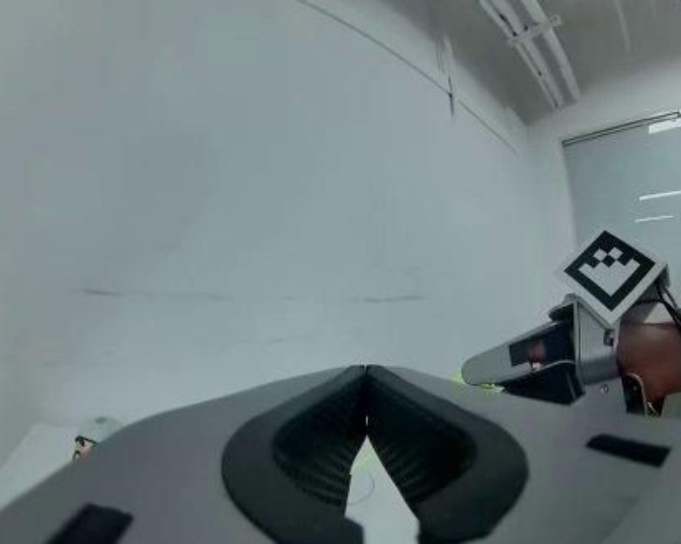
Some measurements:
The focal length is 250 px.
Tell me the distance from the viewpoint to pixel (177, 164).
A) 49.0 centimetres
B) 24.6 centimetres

A

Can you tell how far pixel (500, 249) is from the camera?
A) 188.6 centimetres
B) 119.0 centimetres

B

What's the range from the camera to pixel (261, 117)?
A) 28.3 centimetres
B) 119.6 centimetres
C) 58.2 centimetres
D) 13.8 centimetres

C

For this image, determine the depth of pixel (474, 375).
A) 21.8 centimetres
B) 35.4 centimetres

A

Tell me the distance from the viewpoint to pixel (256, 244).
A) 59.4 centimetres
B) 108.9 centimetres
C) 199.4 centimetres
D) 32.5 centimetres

A

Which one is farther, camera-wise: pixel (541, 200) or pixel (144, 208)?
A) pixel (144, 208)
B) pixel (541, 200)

B

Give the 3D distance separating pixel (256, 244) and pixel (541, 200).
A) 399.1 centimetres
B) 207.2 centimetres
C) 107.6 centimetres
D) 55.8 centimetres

B

